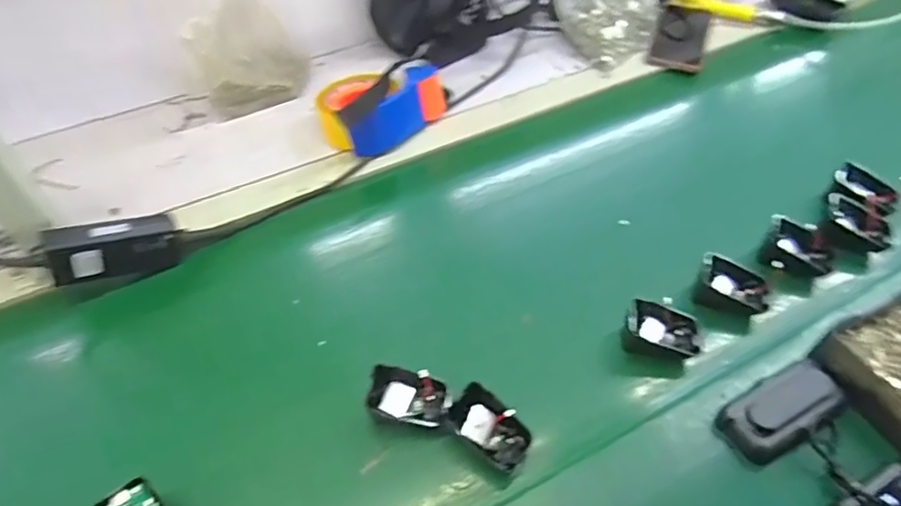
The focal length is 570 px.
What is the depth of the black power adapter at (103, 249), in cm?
56.7
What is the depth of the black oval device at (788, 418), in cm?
47.5
